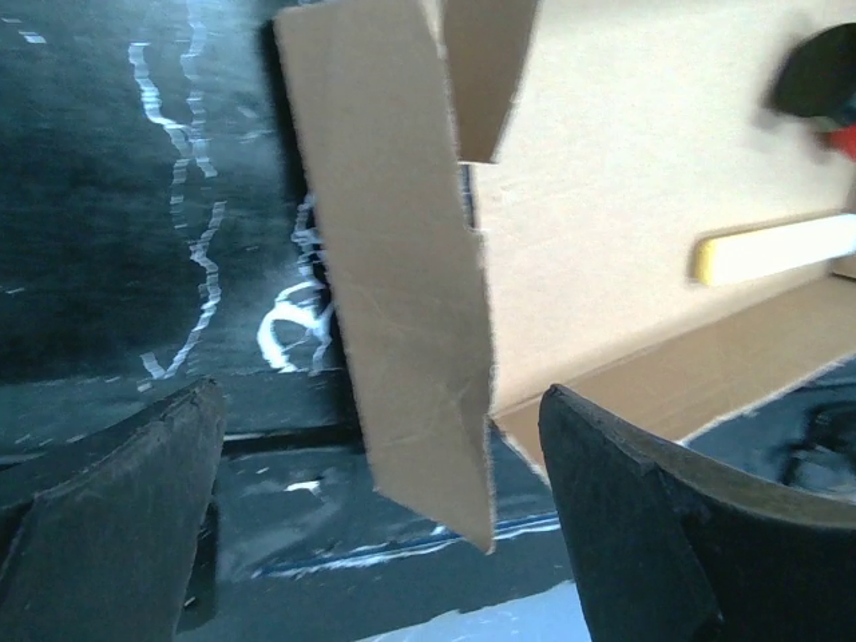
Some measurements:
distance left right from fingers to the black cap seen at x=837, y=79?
Right 20.3 centimetres.
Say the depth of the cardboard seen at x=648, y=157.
Approx. 25.6 centimetres.
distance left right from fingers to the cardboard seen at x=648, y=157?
Right 11.8 centimetres.
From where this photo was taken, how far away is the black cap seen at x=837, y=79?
Approx. 25.5 centimetres.
